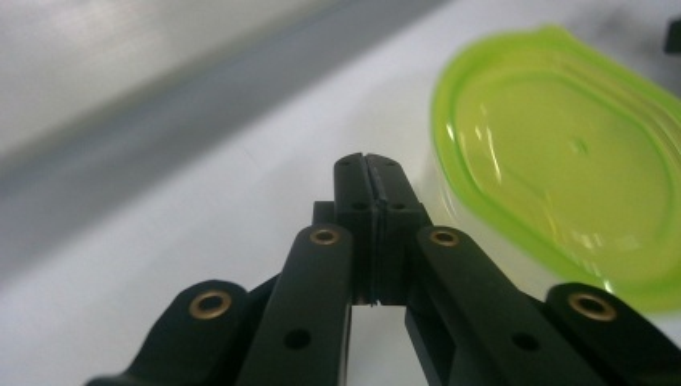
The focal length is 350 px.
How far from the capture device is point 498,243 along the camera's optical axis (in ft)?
0.536

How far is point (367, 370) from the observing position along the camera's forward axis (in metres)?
0.128

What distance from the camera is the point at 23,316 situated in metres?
0.118

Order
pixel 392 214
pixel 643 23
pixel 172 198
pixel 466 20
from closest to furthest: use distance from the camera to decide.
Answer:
pixel 392 214
pixel 172 198
pixel 466 20
pixel 643 23

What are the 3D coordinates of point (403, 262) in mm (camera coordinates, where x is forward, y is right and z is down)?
(85, 15, 17)

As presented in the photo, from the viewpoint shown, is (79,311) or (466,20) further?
(466,20)

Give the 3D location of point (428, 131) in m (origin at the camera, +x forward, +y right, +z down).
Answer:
(0.189, 0.047, -0.034)

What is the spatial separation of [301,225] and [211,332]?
9.6 cm

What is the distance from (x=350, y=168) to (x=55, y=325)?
0.375ft

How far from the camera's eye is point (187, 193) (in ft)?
0.488

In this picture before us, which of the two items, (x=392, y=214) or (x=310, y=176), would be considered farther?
(x=310, y=176)

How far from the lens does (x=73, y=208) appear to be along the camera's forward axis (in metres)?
0.138

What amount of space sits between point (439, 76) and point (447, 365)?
18.1 cm

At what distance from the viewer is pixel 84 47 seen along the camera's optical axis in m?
0.160

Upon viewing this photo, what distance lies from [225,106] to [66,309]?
106 millimetres

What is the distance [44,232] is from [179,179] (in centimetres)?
5.1

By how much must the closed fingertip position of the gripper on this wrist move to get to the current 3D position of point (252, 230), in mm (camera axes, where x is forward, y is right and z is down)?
(35, -47, 14)

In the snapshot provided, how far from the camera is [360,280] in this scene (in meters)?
0.086

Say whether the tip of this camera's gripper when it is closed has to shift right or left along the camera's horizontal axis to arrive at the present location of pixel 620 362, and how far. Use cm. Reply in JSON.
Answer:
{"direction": "right", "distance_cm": 3.0}

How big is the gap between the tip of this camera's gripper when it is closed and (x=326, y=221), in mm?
25

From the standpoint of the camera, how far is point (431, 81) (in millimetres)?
208

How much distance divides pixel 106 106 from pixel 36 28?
0.060 meters

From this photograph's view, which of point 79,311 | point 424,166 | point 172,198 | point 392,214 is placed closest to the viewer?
point 392,214

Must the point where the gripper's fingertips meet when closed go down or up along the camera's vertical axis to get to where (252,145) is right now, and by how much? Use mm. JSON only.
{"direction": "up", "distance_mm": 25}

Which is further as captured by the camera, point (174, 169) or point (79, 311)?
point (174, 169)

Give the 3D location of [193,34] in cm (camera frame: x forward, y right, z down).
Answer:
(17.4, -7.4, -8.0)

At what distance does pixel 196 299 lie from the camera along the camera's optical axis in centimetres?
6.2
